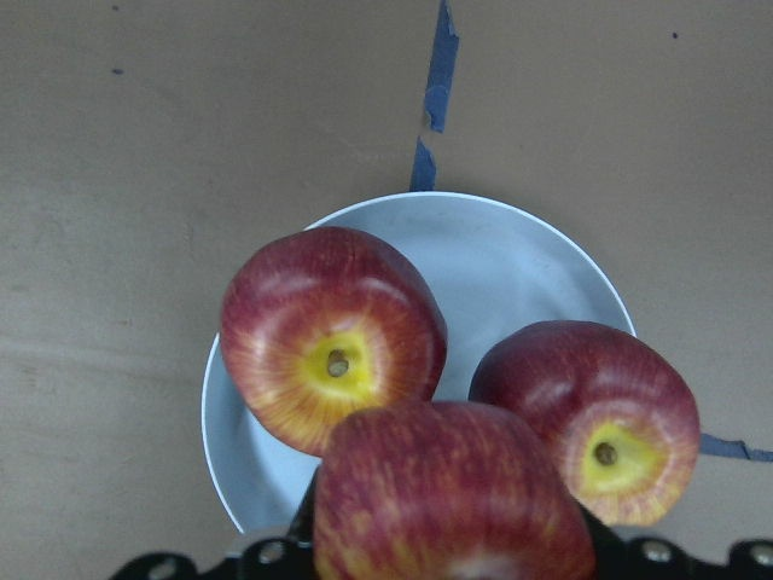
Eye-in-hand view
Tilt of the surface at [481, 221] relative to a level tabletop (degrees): 32
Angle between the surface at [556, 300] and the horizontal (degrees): 16
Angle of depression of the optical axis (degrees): 80
